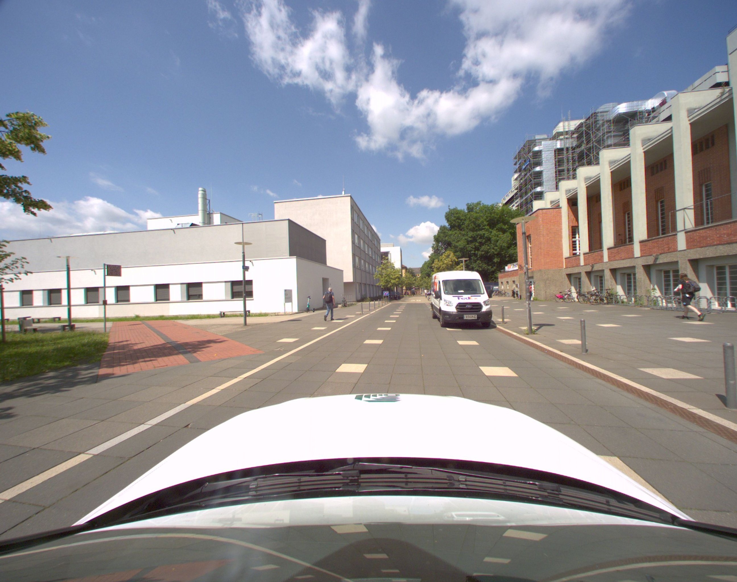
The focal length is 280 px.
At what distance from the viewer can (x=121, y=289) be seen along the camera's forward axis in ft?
80.9

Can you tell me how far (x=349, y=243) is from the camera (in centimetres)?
4102

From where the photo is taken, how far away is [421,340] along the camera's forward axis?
27.7 ft

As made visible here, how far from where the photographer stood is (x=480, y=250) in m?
55.7

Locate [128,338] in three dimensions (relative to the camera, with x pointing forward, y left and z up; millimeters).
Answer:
(10153, 9013, -1796)

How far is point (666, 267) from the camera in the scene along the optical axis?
54.1 ft

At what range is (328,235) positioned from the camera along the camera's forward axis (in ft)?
136

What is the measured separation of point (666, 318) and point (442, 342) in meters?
10.1

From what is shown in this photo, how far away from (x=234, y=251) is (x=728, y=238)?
1248 inches

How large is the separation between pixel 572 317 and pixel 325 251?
27170 millimetres

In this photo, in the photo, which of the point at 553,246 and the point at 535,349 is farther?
the point at 553,246

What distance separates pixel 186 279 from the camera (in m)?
23.5

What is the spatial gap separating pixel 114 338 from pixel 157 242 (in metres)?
20.3

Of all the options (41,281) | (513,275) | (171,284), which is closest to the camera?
(171,284)

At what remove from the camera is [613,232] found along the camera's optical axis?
77.5ft

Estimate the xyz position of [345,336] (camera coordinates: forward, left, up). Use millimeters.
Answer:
(9256, 959, -1569)

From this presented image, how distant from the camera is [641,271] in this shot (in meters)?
17.7

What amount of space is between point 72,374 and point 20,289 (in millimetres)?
34855

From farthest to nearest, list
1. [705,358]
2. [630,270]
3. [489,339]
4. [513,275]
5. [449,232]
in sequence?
[449,232], [513,275], [630,270], [489,339], [705,358]

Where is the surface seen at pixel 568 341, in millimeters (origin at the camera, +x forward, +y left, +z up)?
(7619, -5389, -1424)

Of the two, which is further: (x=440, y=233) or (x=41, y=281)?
(x=440, y=233)

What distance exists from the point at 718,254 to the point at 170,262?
3807 cm

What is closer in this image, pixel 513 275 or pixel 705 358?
pixel 705 358
